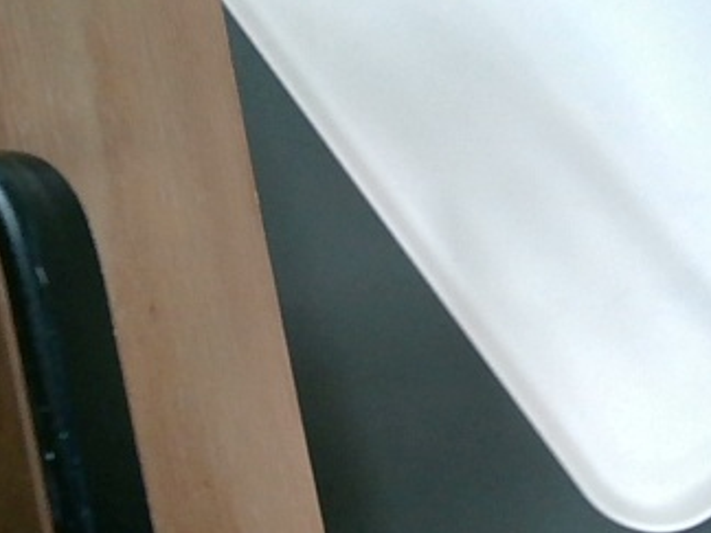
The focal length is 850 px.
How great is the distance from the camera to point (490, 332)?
0.368 m

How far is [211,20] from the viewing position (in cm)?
23.1

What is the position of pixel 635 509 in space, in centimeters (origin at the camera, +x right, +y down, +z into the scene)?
(11.7, 10.3, 34.2)

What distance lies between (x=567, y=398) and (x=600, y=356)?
2.3 centimetres

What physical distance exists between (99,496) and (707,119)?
28.0 cm

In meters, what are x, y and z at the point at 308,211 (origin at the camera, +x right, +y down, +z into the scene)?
(-0.022, -0.026, 0.407)

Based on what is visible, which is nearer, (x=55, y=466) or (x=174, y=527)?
(x=55, y=466)

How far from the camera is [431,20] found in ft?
1.225

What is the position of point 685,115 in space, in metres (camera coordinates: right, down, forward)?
(0.131, -0.060, 0.325)

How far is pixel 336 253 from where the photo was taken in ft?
1.317

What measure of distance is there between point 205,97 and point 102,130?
1.47 inches

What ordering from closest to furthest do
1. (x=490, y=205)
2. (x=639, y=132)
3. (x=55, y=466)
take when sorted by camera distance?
(x=55, y=466), (x=639, y=132), (x=490, y=205)

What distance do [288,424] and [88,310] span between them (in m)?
0.094

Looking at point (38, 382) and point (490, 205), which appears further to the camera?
point (490, 205)

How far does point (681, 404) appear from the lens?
33.1 cm

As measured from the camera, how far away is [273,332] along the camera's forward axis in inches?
8.58

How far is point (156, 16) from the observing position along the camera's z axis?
213 mm

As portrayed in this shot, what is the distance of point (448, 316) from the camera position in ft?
1.239

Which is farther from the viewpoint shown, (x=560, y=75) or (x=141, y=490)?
(x=560, y=75)

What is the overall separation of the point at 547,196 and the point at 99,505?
267 millimetres

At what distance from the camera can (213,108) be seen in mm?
222

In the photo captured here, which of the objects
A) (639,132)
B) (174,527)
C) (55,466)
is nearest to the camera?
(55,466)
